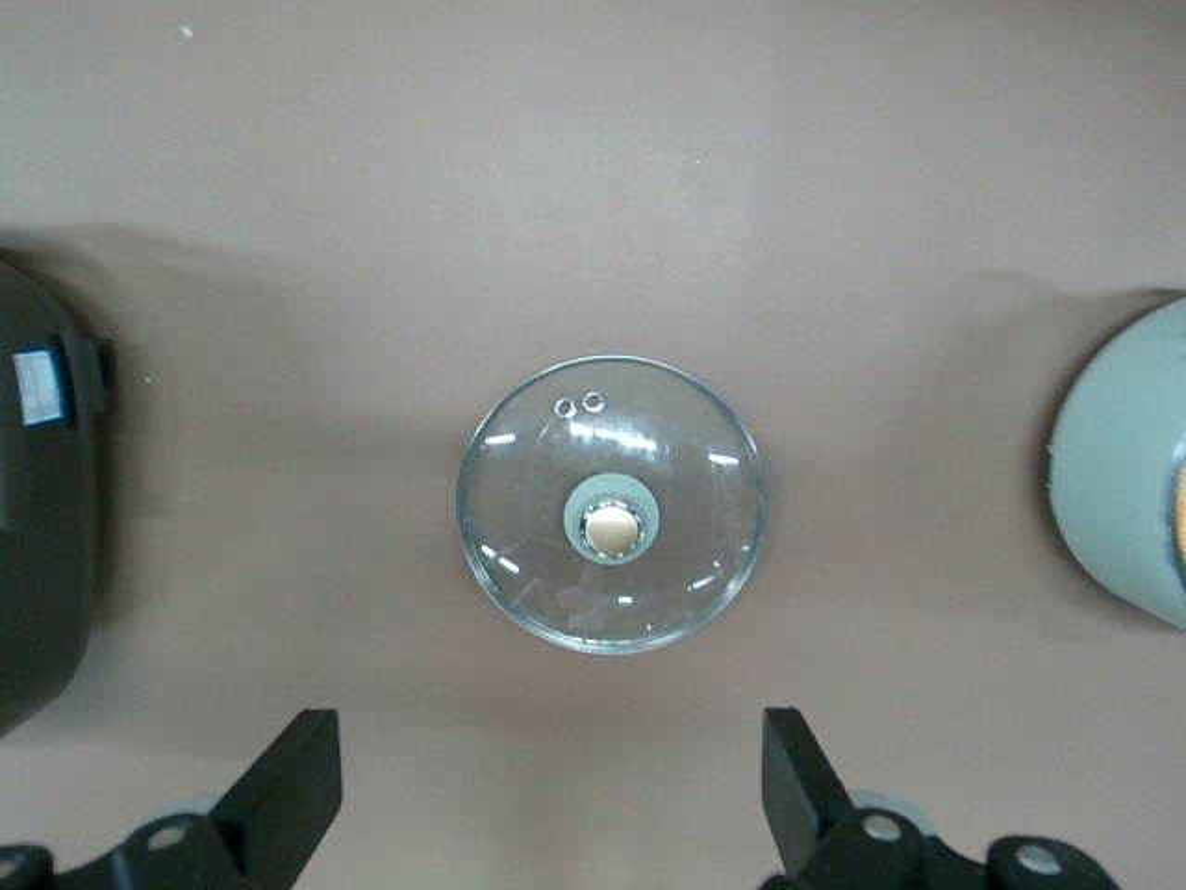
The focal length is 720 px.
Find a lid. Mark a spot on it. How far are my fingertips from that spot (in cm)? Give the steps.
Where the fingertips would meet: at (553, 724), depth ≈ 16.4 cm
Lid: at (612, 490), depth ≈ 50.3 cm
Forward = object depth − fingertip depth = 50.3 − 16.4 = 33.9 cm
Right of the fingertips ≈ 2.0 cm
Down from the fingertips ≈ -3.6 cm
Distance = √(forward² + right² + down²) = √(33.9² + 2.0² + (-3.6)²) = 34.1 cm
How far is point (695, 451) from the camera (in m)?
0.553
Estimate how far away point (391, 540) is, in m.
0.566
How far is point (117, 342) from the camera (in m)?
0.534
